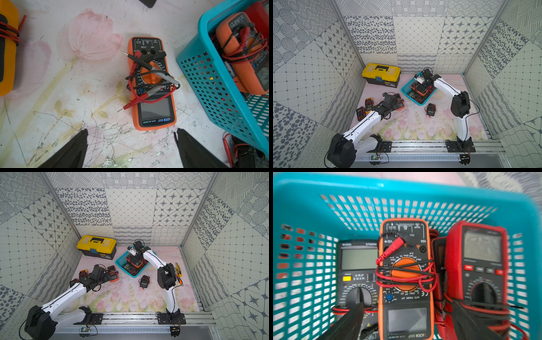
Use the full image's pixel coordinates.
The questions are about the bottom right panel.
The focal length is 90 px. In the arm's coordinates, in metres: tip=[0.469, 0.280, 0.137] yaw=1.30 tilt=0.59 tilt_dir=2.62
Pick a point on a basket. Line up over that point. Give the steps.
Basket: at (316, 188)
Where the gripper would land: (402, 295)
Gap right in the picture ≈ -0.104 m
Gap up in the picture ≈ 0.122 m
Picture right, in the arm's axes = (cos(yaw), sin(yaw)) = (cos(1.30), sin(1.30)) = (0.267, 0.964)
Picture up, in the arm's axes = (-sin(yaw), cos(yaw)) = (-0.964, 0.267)
Move = gap right × picture right + gap up × picture up = -0.104 × (0.267, 0.964) + 0.122 × (-0.964, 0.267) = (-0.145, -0.068) m
Goal = tip + move = (0.469, 0.280) + (-0.145, -0.068) = (0.324, 0.212) m
Distance to move = √((-0.145)² + (-0.068)²) = 0.160 m
Lined up to begin with (within 0.02 m)? 0.160 ≥ 0.02, so no
